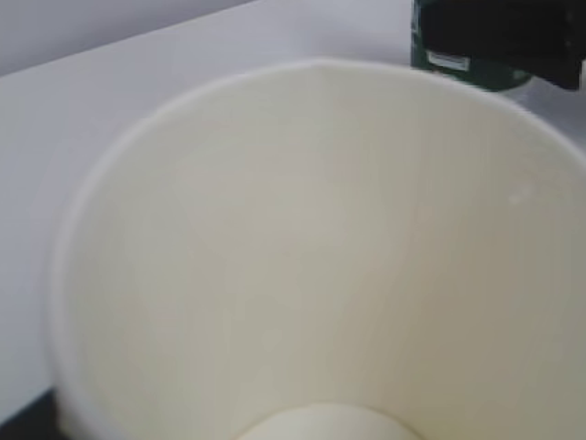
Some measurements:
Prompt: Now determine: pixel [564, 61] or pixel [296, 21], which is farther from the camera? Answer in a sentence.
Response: Pixel [296, 21] is further away.

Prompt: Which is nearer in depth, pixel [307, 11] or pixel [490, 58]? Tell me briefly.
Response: Closer: pixel [490, 58]

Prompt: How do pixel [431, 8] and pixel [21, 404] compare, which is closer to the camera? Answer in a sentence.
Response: Pixel [21, 404] sits closer.

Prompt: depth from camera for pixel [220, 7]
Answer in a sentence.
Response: I'd say 18.5 in.

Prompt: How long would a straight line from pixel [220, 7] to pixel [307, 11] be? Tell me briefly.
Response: approx 2.5 in

